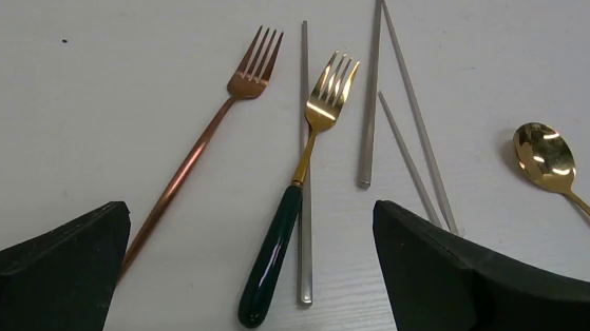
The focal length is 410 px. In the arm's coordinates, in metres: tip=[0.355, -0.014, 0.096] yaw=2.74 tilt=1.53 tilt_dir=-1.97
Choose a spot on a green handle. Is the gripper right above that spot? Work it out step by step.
Green handle: at (257, 296)
Spot straight below the gripper: (250, 286)
Offset right in the image ≈ 0.003 m
Offset up in the image ≈ -0.005 m
Image right, in the arm's axes = (cos(yaw), sin(yaw)) = (cos(2.74), sin(2.74)) = (-0.920, 0.391)
Image up, in the arm's axes = (-sin(yaw), cos(yaw)) = (-0.391, -0.920)
Move = offset right * image right + offset up * image up = 0.003 * (-0.920, 0.391) + (-0.005) * (-0.391, -0.920) = (-0.001, 0.006) m
Goal = tip + move = (0.355, -0.014) + (-0.001, 0.006) = (0.354, -0.008) m
Length of the move = sqrt((-0.001)^2 + 0.006^2) = 0.006 m
Lined up (within 0.02 m)? 0.006 < 0.02, so yes
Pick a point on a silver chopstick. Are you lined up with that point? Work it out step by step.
Silver chopstick: at (444, 206)
Spot straight below the gripper: (250, 286)
Offset right in the image ≈ 0.117 m
Offset up in the image ≈ 0.054 m
Image right, in the arm's axes = (cos(yaw), sin(yaw)) = (cos(2.74), sin(2.74)) = (-0.920, 0.391)
Image up, in the arm's axes = (-sin(yaw), cos(yaw)) = (-0.391, -0.920)
Move = offset right * image right + offset up * image up = 0.117 * (-0.920, 0.391) + 0.054 * (-0.391, -0.920) = (-0.129, -0.004) m
Goal = tip + move = (0.355, -0.014) + (-0.129, -0.004) = (0.226, -0.018) m
Length of the move = sqrt((-0.129)^2 + (-0.004)^2) = 0.129 m
Lined up (within 0.02 m)? 0.129 >= 0.02, so no
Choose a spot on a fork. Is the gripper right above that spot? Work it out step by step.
Fork: at (325, 103)
Spot straight below the gripper: (250, 286)
Offset right in the image ≈ 0.050 m
Offset up in the image ≈ 0.131 m
Image right, in the arm's axes = (cos(yaw), sin(yaw)) = (cos(2.74), sin(2.74)) = (-0.920, 0.391)
Image up, in the arm's axes = (-sin(yaw), cos(yaw)) = (-0.391, -0.920)
Move = offset right * image right + offset up * image up = 0.050 * (-0.920, 0.391) + 0.131 * (-0.391, -0.920) = (-0.097, -0.101) m
Goal = tip + move = (0.355, -0.014) + (-0.097, -0.101) = (0.258, -0.115) m
Length of the move = sqrt((-0.097)^2 + (-0.101)^2) = 0.140 m
Lined up (within 0.02 m)? 0.140 >= 0.02, so no
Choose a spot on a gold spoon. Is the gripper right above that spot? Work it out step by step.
Gold spoon: at (546, 156)
Spot straight below the gripper: (250, 286)
Offset right in the image ≈ 0.185 m
Offset up in the image ≈ 0.082 m
Image right, in the arm's axes = (cos(yaw), sin(yaw)) = (cos(2.74), sin(2.74)) = (-0.920, 0.391)
Image up, in the arm's axes = (-sin(yaw), cos(yaw)) = (-0.391, -0.920)
Move = offset right * image right + offset up * image up = 0.185 * (-0.920, 0.391) + 0.082 * (-0.391, -0.920) = (-0.202, -0.003) m
Goal = tip + move = (0.355, -0.014) + (-0.202, -0.003) = (0.153, -0.017) m
Length of the move = sqrt((-0.202)^2 + (-0.003)^2) = 0.202 m
Lined up (within 0.02 m)? 0.202 >= 0.02, so no
